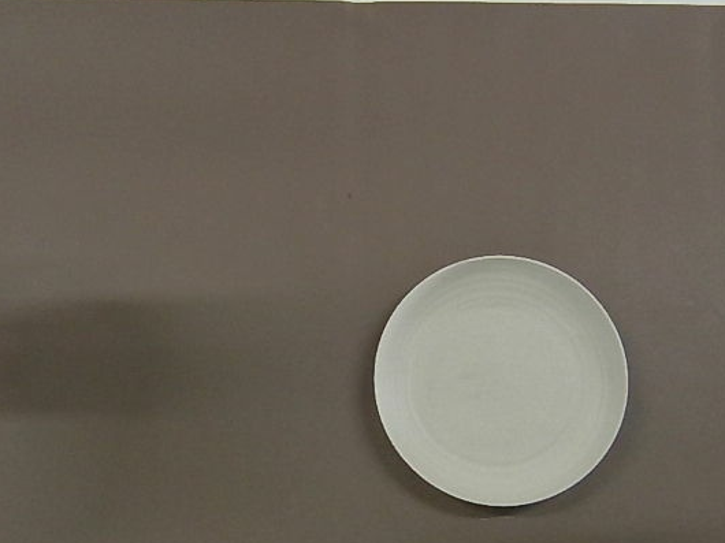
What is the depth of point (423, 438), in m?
0.848
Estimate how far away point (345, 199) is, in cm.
88.0
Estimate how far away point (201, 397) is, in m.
0.858
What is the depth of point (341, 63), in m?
0.895
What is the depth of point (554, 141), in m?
0.888
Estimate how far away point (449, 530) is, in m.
0.844
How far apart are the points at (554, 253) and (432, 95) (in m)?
0.190
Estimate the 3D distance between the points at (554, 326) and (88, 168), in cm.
46.0
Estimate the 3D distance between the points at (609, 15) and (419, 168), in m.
0.236
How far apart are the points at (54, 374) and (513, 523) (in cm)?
44.2
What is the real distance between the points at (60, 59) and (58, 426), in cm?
35.0
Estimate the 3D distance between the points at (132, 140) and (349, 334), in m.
0.277
